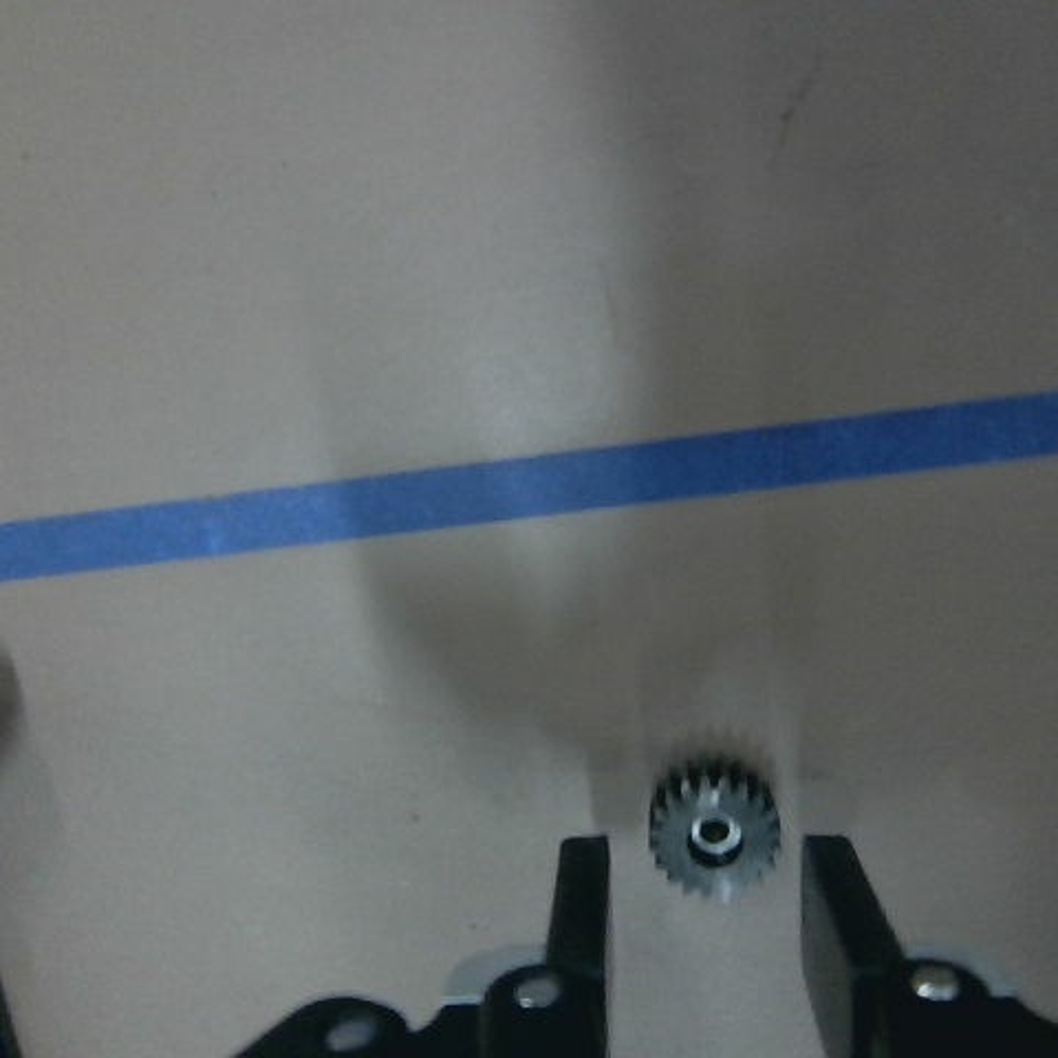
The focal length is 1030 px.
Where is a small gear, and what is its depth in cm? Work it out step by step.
Position in the image: (713, 821)
Edge pixels: (714, 761), (714, 898)
Span in pixels = 898 - 761 = 137 px
True span ≈ 2.4 cm
Distance from the camera = focal length * true span / span in pixels = 1030 * 2.4 / 137 = 18.0 cm
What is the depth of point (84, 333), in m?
0.164
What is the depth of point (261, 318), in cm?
16.5
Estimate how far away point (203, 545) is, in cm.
17.4
